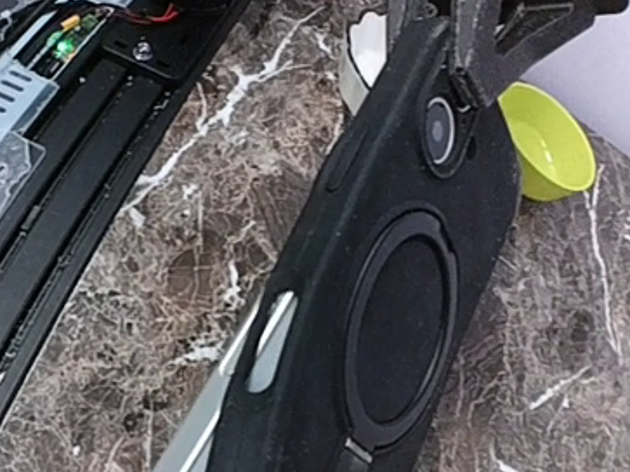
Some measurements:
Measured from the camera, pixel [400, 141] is 12.4 cm away.
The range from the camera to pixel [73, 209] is 33.7 cm.
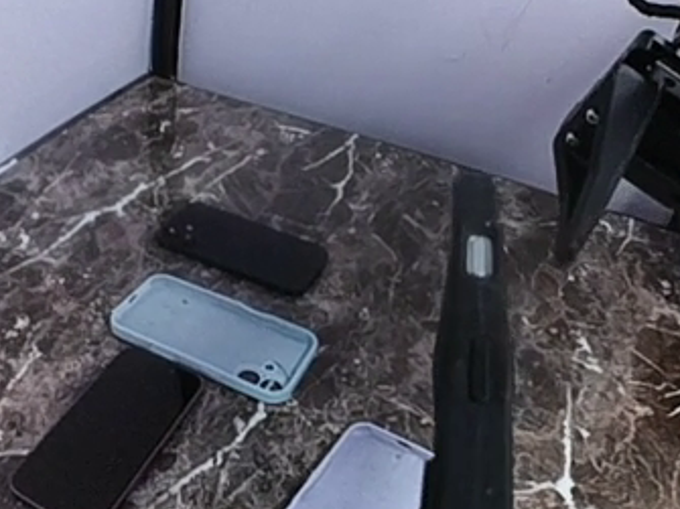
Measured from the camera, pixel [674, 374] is 55.3 cm away.
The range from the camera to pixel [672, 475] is 46.1 cm.
